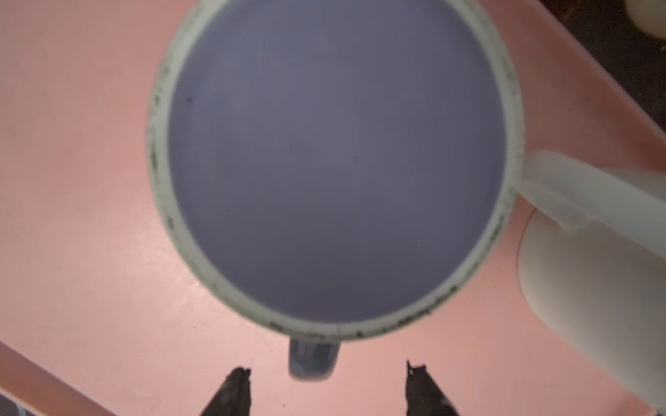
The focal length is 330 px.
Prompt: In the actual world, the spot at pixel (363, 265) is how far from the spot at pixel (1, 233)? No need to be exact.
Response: Roughly 18 cm

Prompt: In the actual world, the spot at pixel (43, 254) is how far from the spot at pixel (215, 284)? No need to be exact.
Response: Roughly 14 cm

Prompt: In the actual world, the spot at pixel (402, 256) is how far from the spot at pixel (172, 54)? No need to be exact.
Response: Roughly 6 cm

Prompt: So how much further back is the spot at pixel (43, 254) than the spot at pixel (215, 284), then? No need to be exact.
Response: Roughly 8 cm

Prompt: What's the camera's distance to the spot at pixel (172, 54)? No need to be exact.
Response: Roughly 6 cm

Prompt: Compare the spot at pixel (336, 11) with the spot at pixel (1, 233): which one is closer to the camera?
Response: The spot at pixel (336, 11)

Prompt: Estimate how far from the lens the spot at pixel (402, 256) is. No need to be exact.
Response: Roughly 7 cm

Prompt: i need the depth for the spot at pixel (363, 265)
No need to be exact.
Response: Roughly 7 cm

